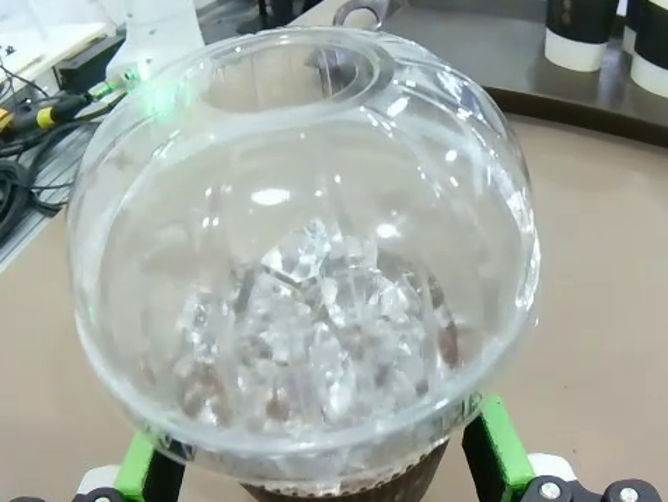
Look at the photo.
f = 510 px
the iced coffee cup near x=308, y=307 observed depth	0.066 m.
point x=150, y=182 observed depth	0.071 m.
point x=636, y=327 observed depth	0.238 m.
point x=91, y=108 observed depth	0.690 m.
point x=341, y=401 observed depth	0.066 m.
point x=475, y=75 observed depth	0.448 m.
